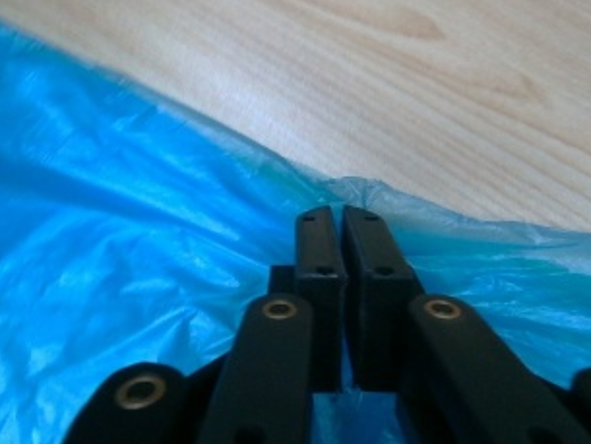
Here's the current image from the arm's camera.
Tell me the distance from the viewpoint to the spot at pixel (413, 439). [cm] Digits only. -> 7
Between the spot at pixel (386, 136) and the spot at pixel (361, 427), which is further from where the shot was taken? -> spot at pixel (386, 136)
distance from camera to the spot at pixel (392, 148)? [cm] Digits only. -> 12
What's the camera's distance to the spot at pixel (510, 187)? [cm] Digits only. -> 12
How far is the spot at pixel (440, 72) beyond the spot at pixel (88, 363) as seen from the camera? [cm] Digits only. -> 4
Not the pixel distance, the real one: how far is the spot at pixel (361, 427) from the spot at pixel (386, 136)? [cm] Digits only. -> 8
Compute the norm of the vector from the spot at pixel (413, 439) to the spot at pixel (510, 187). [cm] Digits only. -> 8
